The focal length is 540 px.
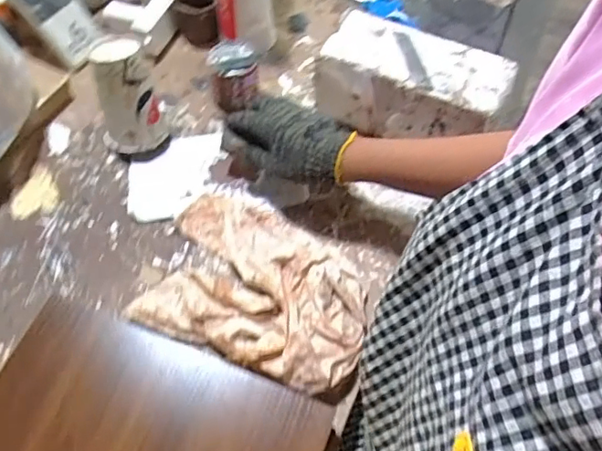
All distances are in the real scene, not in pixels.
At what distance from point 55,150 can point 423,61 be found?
505mm

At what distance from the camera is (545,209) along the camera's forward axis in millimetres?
261

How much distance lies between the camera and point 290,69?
82.1 cm

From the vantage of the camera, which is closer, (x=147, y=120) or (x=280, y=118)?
(x=280, y=118)

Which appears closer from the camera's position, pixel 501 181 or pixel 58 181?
pixel 501 181

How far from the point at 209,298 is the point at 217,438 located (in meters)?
0.16

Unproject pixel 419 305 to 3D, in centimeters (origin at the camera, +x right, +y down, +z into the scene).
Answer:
(7.8, 5.3, 35.9)

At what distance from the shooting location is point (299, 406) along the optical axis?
513mm

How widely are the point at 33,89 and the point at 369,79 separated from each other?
0.46m

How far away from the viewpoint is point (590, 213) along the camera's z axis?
0.23m

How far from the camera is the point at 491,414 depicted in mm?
255

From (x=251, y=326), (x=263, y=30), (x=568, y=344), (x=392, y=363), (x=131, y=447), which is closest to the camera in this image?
(x=568, y=344)

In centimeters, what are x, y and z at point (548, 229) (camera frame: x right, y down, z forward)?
(11.7, 0.2, 26.1)

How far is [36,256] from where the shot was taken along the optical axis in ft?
2.11

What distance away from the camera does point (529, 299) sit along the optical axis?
0.25 metres

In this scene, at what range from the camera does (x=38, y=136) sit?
2.445ft

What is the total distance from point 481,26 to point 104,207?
2.103 feet

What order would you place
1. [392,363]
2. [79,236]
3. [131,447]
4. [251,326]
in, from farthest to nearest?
[79,236], [251,326], [131,447], [392,363]

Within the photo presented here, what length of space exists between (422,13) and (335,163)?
41.8 cm

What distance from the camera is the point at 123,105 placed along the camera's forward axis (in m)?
0.67

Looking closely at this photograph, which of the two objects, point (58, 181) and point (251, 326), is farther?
point (58, 181)

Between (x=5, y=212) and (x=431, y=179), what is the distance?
0.52 metres

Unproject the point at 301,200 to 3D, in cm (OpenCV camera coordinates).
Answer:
(0.0, -3.2, 68.2)
